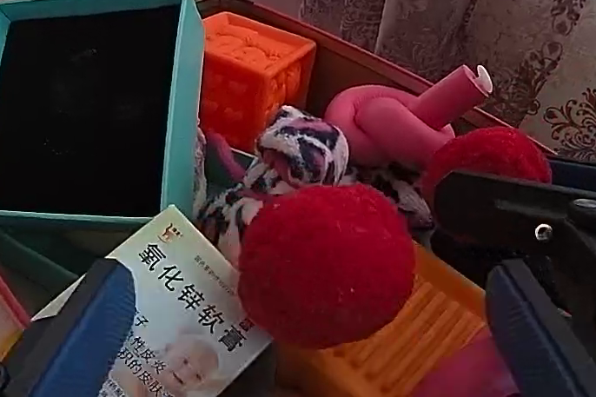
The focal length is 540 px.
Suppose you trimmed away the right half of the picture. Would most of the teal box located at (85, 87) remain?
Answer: yes
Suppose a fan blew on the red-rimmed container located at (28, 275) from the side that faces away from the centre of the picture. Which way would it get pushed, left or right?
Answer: right
